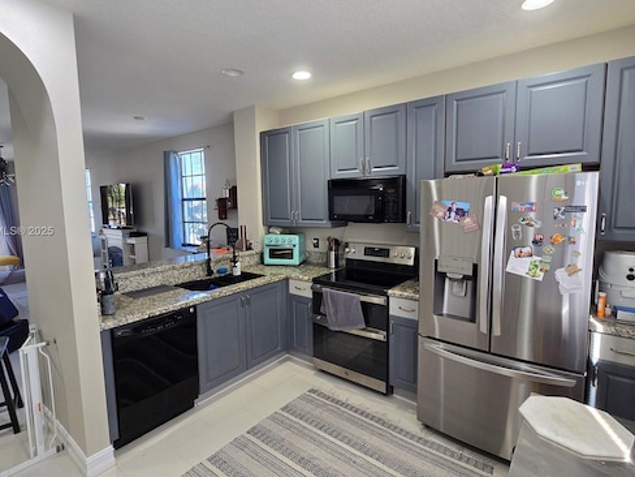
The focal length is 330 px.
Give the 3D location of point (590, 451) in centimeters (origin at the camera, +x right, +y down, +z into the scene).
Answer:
(82, 64, 106)

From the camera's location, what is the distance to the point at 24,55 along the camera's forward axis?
61.1 inches

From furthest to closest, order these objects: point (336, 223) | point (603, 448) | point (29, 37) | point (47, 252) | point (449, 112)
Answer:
point (336, 223) > point (449, 112) > point (47, 252) > point (29, 37) > point (603, 448)

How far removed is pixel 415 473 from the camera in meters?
2.05

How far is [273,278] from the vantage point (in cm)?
315

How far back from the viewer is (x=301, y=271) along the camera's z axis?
11.1 feet

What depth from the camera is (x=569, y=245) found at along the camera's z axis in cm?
179

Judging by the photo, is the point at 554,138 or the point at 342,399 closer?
the point at 554,138

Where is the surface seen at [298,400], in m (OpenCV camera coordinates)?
(-0.16, 1.31, 2.74)

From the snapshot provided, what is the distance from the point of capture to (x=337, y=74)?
2.80 metres

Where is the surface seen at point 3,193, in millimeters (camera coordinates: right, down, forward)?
(-6630, -952, 6702)

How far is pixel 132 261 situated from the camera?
247 inches

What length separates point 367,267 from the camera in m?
3.36

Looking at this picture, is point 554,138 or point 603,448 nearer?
point 603,448

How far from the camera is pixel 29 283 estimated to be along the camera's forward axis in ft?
7.94

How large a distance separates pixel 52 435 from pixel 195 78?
2.87 meters

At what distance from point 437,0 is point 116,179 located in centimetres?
673

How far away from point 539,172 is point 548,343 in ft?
3.14

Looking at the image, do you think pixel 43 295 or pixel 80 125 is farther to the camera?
pixel 43 295

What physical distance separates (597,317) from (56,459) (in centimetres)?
338

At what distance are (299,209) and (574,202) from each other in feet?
7.42

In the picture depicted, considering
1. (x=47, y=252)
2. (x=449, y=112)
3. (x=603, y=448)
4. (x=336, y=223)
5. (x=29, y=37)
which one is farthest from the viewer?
(x=336, y=223)

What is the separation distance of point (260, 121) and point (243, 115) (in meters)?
0.23
